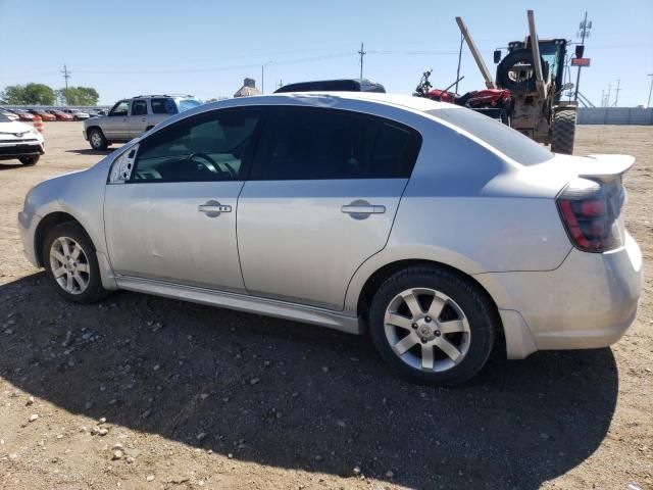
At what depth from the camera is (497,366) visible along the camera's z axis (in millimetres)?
3080

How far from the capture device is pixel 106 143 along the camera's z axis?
1762cm

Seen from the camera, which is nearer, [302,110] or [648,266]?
[302,110]

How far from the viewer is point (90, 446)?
248 centimetres

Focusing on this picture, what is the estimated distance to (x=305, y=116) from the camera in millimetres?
3129

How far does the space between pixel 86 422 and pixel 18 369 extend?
2.79 feet

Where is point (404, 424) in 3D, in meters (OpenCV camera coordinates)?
(0.40, 0.92, 2.58)

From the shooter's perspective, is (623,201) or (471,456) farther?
(623,201)

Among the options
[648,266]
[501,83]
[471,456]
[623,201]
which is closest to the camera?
[471,456]

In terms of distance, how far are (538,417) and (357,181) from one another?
1.59 m

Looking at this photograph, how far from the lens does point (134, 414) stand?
271 cm

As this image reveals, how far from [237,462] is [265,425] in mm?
284

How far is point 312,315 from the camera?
309 centimetres

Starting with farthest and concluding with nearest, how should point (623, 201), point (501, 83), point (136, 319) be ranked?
point (501, 83), point (136, 319), point (623, 201)

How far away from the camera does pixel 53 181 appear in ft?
13.2

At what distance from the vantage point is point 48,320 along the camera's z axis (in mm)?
3795

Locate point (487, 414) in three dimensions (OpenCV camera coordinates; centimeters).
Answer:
(85, 90, 264)

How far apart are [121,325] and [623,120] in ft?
195

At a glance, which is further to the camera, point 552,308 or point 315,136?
point 315,136

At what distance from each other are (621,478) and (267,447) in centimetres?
161

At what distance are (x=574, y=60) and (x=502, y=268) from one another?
12.1 m

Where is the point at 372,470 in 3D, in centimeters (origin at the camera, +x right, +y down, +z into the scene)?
(21, 103, 229)

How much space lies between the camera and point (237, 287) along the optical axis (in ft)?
10.8
